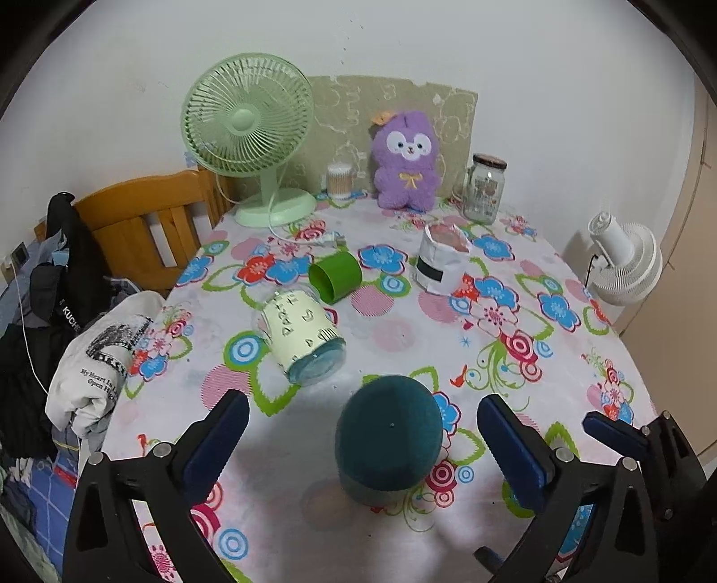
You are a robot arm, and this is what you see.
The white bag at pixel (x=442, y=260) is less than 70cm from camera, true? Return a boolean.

True

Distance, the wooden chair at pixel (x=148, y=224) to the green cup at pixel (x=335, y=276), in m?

~0.679m

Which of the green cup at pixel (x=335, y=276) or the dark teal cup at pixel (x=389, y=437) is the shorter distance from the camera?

The dark teal cup is in front.

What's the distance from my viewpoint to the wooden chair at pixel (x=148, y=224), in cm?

Maybe 58.9cm.

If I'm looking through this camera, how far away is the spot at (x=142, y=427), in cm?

Maybe 20.1cm.

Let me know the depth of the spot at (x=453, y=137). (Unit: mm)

Close to 521mm.

